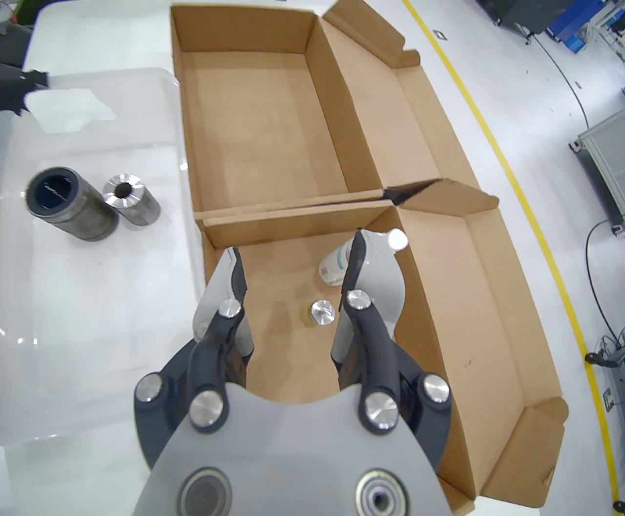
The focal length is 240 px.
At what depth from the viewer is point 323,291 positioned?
0.29m

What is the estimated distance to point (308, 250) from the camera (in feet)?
1.00

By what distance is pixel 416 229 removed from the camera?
0.28m

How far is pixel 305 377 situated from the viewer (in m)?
0.26

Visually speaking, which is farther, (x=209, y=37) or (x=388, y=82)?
(x=388, y=82)

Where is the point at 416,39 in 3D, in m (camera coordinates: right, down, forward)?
(0.818, -1.546, 1.622)

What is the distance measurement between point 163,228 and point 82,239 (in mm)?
83

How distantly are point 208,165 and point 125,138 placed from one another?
101 mm

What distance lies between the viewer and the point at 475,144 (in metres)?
1.44

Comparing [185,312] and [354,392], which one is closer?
[354,392]

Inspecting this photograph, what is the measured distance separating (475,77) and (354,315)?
248.3 centimetres

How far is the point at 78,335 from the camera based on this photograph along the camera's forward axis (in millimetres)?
226

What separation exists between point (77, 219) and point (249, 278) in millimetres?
175

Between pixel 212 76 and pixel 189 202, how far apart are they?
10.73 inches

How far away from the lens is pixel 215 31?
331 mm

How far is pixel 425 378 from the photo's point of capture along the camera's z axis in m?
0.07

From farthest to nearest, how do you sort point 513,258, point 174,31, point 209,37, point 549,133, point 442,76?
point 549,133
point 442,76
point 513,258
point 209,37
point 174,31

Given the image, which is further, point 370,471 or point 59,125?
point 59,125

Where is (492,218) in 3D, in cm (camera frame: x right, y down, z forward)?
(31.8, -5.0, 38.4)

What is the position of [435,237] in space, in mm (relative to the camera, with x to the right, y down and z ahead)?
(169, -14, 303)

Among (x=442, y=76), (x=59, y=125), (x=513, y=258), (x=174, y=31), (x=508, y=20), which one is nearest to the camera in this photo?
(x=59, y=125)

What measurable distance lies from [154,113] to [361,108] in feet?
0.84

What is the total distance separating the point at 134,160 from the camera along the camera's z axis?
28.7 cm
